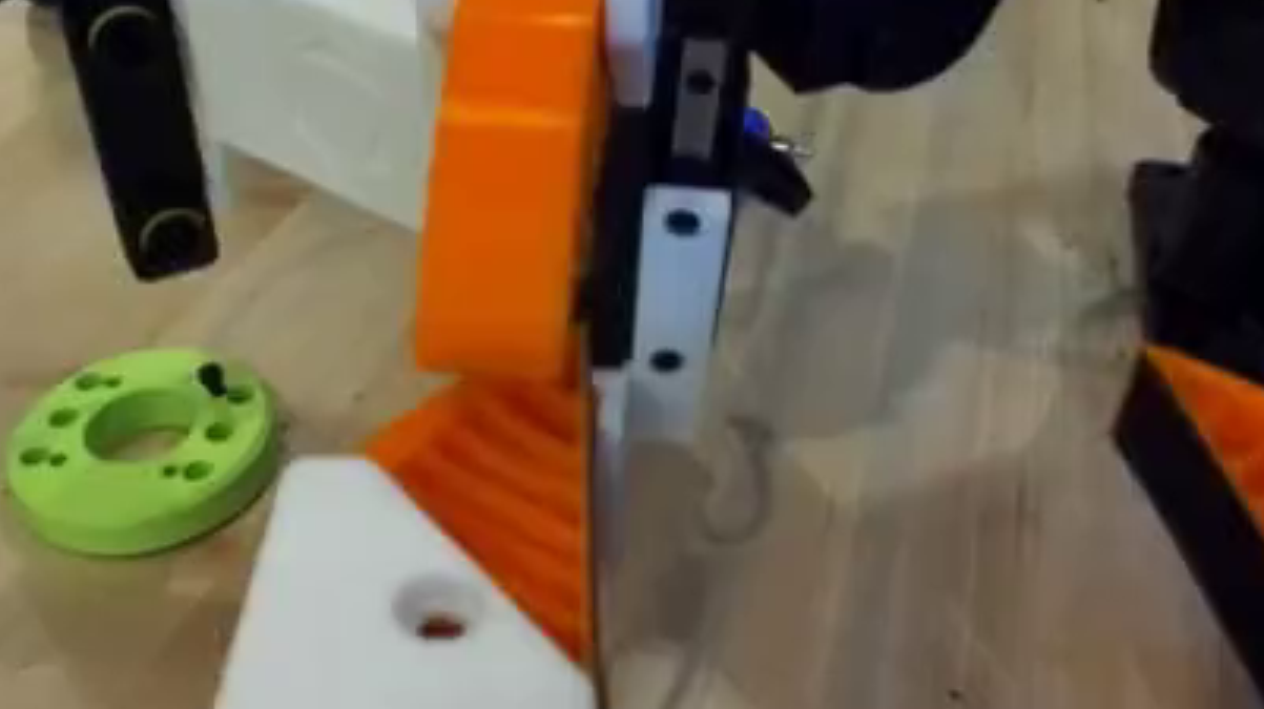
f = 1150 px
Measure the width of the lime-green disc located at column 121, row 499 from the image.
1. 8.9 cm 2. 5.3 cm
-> 1
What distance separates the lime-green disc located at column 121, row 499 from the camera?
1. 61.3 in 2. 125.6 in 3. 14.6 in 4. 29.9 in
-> 3
